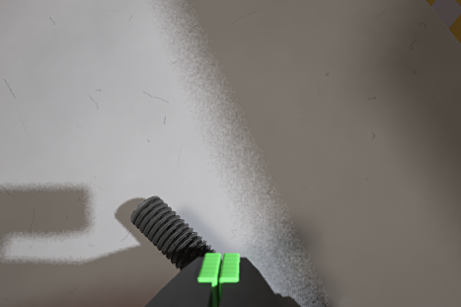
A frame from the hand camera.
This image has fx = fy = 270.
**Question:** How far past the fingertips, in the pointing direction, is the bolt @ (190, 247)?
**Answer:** 1.9 centimeters.

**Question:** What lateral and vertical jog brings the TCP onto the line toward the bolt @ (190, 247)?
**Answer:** 1.7 centimeters to the left, 0.2 centimeters up.

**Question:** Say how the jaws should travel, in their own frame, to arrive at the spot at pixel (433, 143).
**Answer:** 12.0 centimeters to the right, 4.9 centimeters up, 5.5 centimeters forward.

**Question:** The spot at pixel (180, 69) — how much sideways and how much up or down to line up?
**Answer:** 3.8 centimeters to the left, 9.8 centimeters up.

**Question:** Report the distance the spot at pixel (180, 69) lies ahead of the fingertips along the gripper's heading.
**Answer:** 10.2 centimeters.

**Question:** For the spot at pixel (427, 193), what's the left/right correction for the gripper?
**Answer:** 11.3 centimeters to the right.

